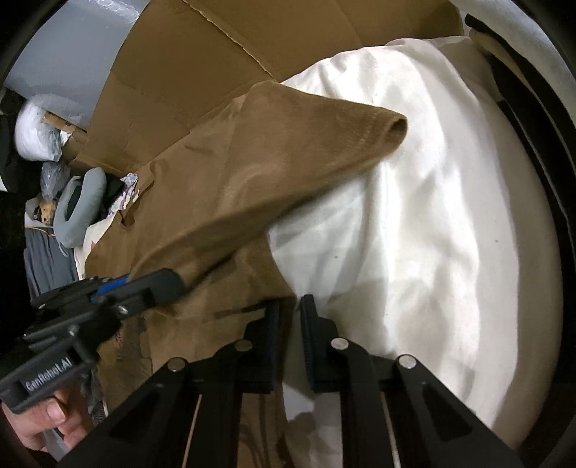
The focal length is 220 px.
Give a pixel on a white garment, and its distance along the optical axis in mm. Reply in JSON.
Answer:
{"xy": [432, 216], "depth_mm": 91}

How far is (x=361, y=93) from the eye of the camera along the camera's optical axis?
4.98 inches

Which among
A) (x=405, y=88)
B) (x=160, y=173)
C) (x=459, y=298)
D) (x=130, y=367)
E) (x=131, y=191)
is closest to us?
(x=459, y=298)

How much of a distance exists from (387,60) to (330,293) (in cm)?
17.5

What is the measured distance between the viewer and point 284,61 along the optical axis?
0.205 meters

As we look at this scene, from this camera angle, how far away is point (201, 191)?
8.30 inches

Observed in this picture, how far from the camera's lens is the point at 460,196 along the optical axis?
0.084 m

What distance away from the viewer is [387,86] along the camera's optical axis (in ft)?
0.376

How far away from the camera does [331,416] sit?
0.089 metres

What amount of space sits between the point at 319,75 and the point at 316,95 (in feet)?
0.144

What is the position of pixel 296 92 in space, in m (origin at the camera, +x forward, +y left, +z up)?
(0.151, -0.004, 0.119)

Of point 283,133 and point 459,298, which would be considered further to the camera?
point 283,133

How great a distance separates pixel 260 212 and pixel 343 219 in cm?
5.0

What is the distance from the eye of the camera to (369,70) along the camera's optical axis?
0.125m

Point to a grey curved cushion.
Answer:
(78, 209)

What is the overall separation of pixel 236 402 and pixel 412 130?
148 mm

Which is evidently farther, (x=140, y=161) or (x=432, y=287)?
(x=140, y=161)

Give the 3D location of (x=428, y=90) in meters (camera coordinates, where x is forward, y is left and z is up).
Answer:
(0.097, -0.087, 0.095)

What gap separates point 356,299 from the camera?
0.100 meters
